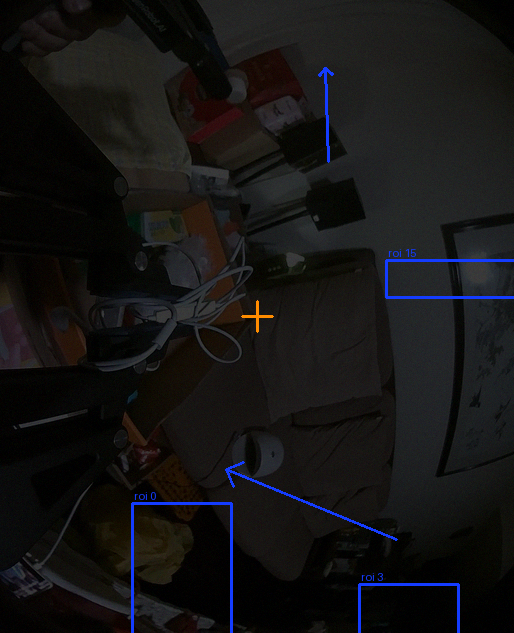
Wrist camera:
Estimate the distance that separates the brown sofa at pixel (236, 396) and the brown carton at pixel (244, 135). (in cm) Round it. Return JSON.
{"estimate_cm": 93}

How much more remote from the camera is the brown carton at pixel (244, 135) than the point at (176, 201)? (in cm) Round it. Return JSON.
{"estimate_cm": 39}

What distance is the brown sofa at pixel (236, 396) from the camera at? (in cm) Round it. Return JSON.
{"estimate_cm": 76}

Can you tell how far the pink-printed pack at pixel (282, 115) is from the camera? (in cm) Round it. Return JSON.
{"estimate_cm": 70}

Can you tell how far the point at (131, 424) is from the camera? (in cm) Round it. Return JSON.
{"estimate_cm": 19}

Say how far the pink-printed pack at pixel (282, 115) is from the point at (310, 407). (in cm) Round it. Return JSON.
{"estimate_cm": 124}

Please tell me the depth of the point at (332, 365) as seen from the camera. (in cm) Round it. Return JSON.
{"estimate_cm": 91}

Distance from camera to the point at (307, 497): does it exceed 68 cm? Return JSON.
{"estimate": true}

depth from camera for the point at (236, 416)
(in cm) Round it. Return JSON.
{"estimate_cm": 74}

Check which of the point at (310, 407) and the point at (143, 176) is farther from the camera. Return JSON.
{"estimate": "point at (310, 407)"}

